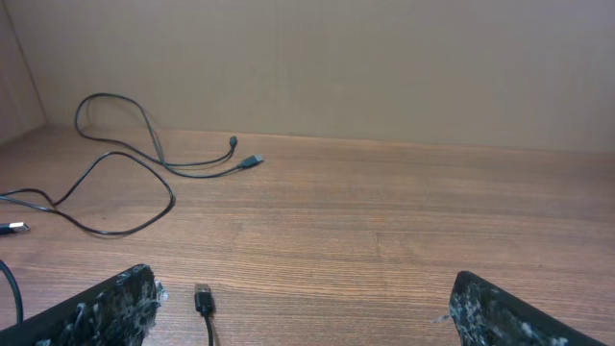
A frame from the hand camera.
How far back from the lens is the spot at pixel (52, 205)? 39.7 centimetres
How far back from the lens is the spot at pixel (102, 78)? 58.8 centimetres
How far back from the lens is the spot at pixel (46, 47)? 56.4 centimetres
How far back from the lens is the spot at pixel (292, 266)? 32.7 centimetres
